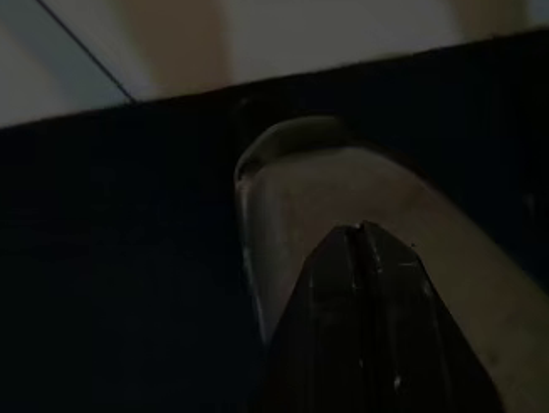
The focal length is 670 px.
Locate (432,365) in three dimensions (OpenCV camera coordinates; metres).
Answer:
(0.018, 0.018, 0.076)

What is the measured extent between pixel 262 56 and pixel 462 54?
19.0cm

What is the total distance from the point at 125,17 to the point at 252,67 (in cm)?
12.2

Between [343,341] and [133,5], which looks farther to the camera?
[133,5]

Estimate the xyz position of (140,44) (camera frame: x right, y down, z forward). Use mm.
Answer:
(-119, -145, 607)

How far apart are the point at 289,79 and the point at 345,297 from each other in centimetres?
56.2

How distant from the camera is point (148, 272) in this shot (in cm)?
65.9

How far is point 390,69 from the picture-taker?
631 millimetres

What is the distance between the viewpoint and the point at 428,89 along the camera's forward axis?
634 mm

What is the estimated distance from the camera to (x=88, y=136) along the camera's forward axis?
2.086ft

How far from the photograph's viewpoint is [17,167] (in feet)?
2.081

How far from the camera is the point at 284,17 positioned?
23.81 inches

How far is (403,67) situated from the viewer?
0.632m

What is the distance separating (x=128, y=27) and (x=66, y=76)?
0.239ft

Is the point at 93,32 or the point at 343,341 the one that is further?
the point at 93,32

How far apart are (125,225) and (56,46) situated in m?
0.176

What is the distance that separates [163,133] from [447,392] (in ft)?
1.928

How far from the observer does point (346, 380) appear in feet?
0.242

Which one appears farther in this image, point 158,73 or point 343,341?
point 158,73

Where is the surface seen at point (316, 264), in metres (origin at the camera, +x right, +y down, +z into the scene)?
(0.006, 0.008, 0.093)

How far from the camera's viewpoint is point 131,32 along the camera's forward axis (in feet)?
1.981
